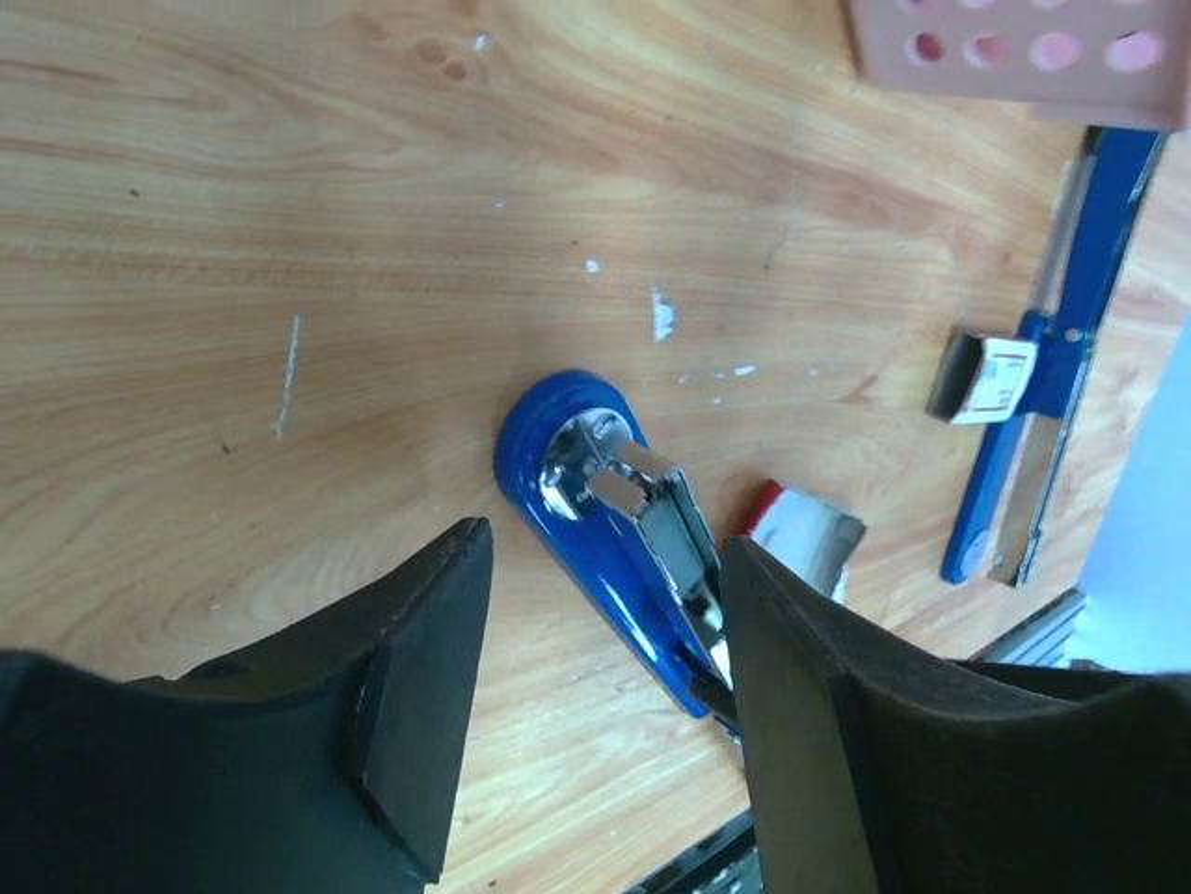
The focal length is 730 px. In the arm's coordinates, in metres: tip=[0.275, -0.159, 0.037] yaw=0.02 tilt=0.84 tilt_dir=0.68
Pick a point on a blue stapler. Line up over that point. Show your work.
Blue stapler: pixel (615, 511)
Spot straight below the gripper: (526, 497)
Error right in the picture ≈ 0.019 m
Error up in the picture ≈ -0.005 m
Picture right, in the arm's axes = (cos(yaw), sin(yaw)) = (cos(0.02), sin(0.02)) = (1.000, 0.020)
Picture up, in the arm's axes = (-sin(yaw), cos(yaw)) = (-0.020, 1.000)
Move = error right × picture right + error up × picture up = 0.019 × (1.000, 0.020) + (-0.005) × (-0.020, 1.000) = (0.019, -0.005) m
Goal = tip + move = (0.275, -0.159) + (0.019, -0.005) = (0.294, -0.164) m
Length of the move = √(0.019² + (-0.005)²) = 0.01965 m
Already lined up (within 0.02 m)? 0.01965 < 0.02, so yes
